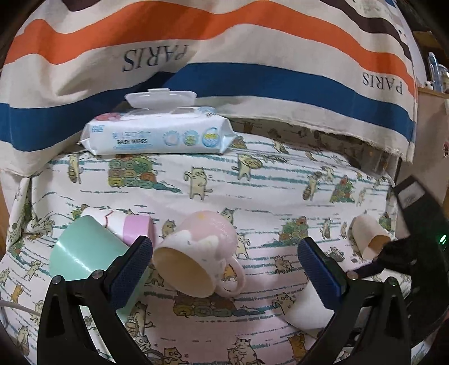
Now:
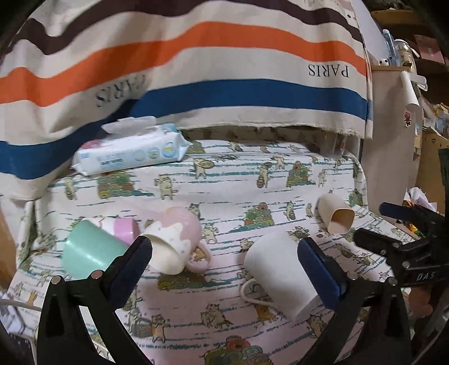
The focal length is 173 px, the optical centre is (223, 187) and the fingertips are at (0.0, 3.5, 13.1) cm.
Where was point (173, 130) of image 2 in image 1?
[217, 114]
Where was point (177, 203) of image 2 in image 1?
[209, 205]
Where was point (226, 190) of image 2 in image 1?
[269, 198]
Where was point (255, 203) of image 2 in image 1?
[295, 216]
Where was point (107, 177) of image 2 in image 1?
[122, 161]
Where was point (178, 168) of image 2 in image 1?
[218, 163]
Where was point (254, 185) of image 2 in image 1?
[300, 196]
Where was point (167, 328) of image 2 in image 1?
out of view
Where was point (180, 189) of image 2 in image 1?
[216, 190]
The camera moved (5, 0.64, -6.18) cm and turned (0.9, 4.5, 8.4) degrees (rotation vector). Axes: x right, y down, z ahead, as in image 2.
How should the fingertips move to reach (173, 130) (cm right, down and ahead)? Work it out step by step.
Same point in image 1: (217, 114)
Lens distortion: too large to triangulate
Depth by eye ≈ 29.0 cm
Right of the camera ≈ -9.0 cm
Down from the camera ≈ -10.2 cm
From the fingertips = (right, down, depth) − fingertips = (-9.0, -10.2, 29.0) − (0.0, 3.5, 13.1) = (-9.0, -13.7, 15.9) cm
Would the fingertips close on that exact spot? no
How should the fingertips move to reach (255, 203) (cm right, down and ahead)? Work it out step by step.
Same point in image 1: (295, 216)
Lens distortion: too large to triangulate
Depth by eye ≈ 38.0 cm
Right of the camera = (x − centre x) × depth / focal length = (255 − 223) × 38.0 / 173 = 7.0 cm
Down from the camera = (y − centre y) × depth / focal length = (203 − 187) × 38.0 / 173 = 3.5 cm
From the fingertips = (right, down, depth) − fingertips = (7.0, 3.5, 38.0) − (0.0, 3.5, 13.1) = (7.0, 0.0, 24.9) cm
Would the fingertips close on that exact spot? no
